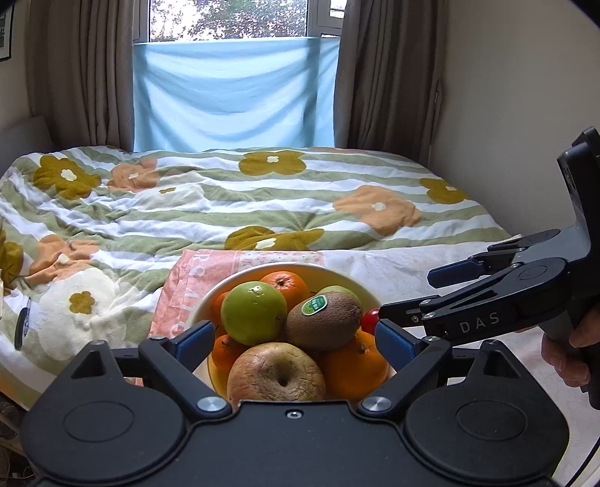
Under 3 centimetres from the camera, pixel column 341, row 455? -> no
